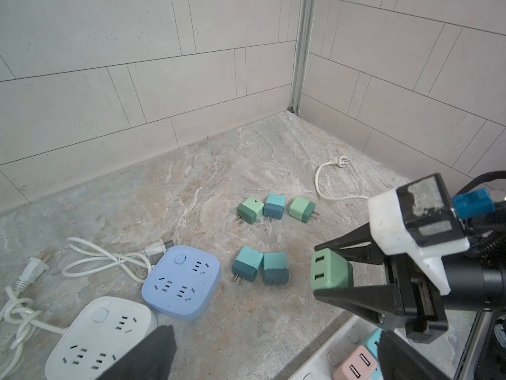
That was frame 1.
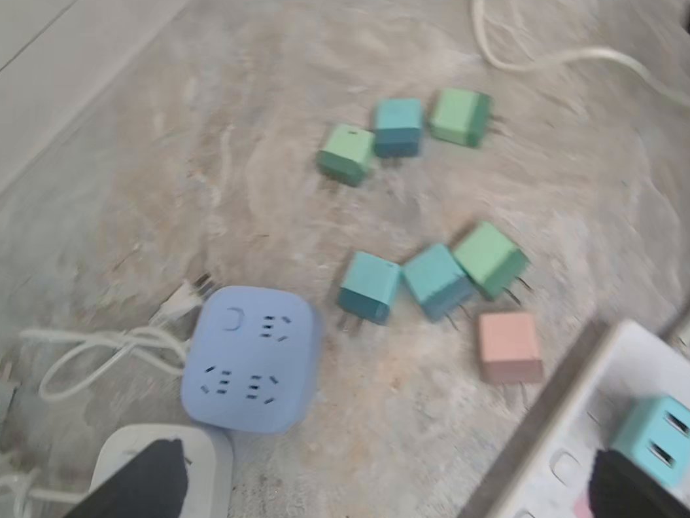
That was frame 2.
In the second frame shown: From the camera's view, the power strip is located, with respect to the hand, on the right.
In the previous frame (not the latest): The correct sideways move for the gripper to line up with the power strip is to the left.
